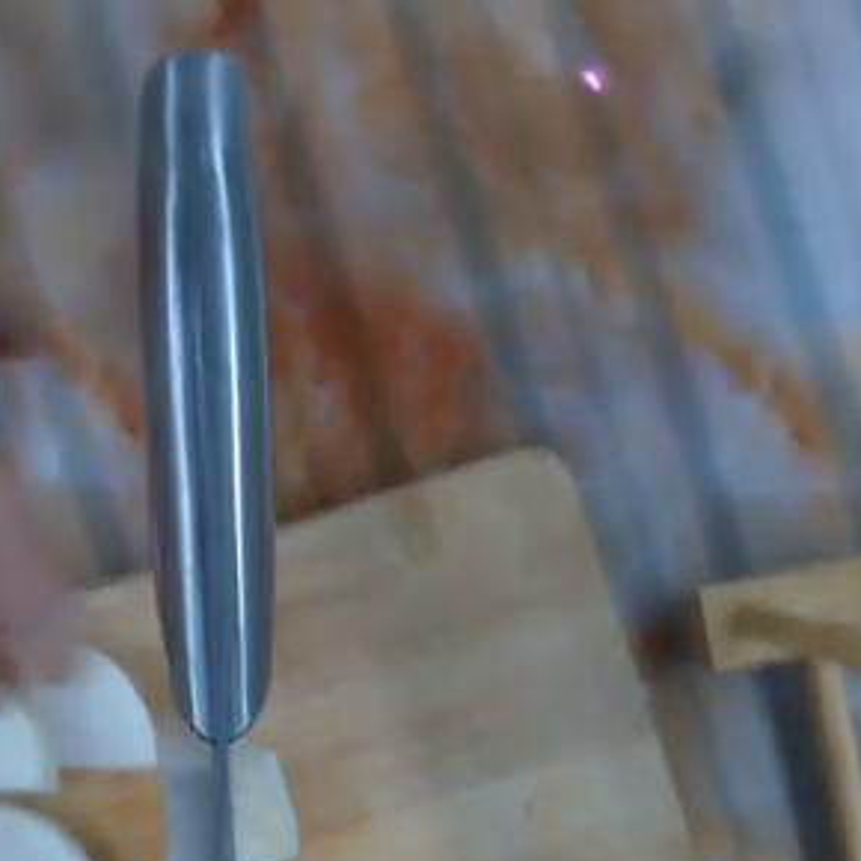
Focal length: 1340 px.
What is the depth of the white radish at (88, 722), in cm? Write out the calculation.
True size: about 2.6 cm
Endpoints: (51, 741), (141, 696)
Size in the image = sqrt((141 - 51)^2 + (741 - 696)^2) = 101 px
Depth = focal length * true size / size in the image = 1340 * 2.6 / 101 = 34.5 cm
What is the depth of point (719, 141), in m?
0.363
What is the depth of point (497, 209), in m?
0.363
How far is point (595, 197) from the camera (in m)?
0.364
